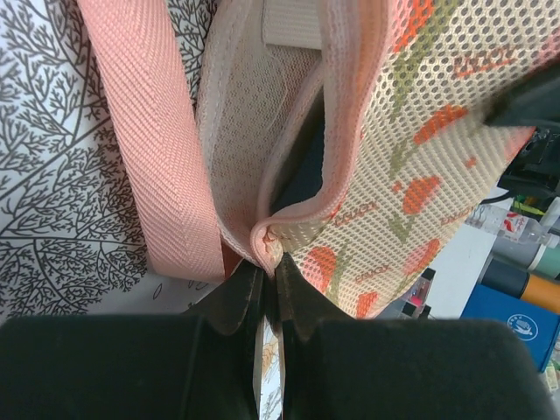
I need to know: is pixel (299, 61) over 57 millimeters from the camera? yes
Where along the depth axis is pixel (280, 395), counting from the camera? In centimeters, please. 27.7
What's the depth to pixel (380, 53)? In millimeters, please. 92
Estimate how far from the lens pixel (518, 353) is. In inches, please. 1.2
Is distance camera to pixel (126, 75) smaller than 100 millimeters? yes
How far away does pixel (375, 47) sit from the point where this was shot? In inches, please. 3.6
